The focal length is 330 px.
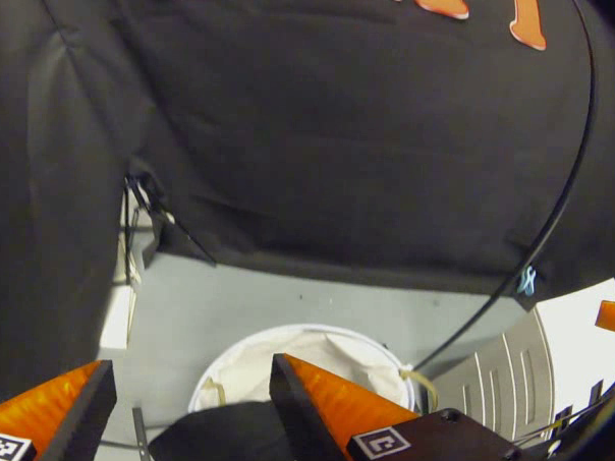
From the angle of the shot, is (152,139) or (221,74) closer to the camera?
(221,74)

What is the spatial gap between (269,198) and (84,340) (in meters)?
0.83

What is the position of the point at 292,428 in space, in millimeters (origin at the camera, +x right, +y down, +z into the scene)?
(2, 97, 120)

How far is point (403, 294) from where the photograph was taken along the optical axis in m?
1.30

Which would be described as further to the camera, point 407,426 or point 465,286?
point 465,286

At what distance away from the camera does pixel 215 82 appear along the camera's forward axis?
74.8cm

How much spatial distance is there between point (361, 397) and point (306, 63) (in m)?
0.79

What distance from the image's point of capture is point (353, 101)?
0.79 meters

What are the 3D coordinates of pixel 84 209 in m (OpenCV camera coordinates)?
(-0.641, -0.072, 0.781)

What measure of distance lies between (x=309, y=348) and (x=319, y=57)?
0.76 meters

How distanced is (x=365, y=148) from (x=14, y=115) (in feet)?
3.01

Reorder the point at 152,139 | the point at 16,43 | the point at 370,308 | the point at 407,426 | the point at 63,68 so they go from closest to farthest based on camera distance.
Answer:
the point at 407,426 < the point at 16,43 < the point at 63,68 < the point at 152,139 < the point at 370,308

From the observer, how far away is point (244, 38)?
0.65 meters

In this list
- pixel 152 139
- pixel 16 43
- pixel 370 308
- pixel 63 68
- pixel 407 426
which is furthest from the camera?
pixel 370 308

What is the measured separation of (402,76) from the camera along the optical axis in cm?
71.9

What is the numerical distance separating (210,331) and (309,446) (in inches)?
41.94

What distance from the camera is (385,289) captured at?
1.31 metres

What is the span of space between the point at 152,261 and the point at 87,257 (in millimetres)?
438

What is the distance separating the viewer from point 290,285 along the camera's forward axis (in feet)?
4.18

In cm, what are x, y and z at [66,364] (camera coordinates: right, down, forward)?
(-70.5, 50.3, 73.0)

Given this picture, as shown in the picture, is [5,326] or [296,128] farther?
[296,128]

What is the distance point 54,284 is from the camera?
682mm

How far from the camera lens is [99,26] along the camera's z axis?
22.25 inches
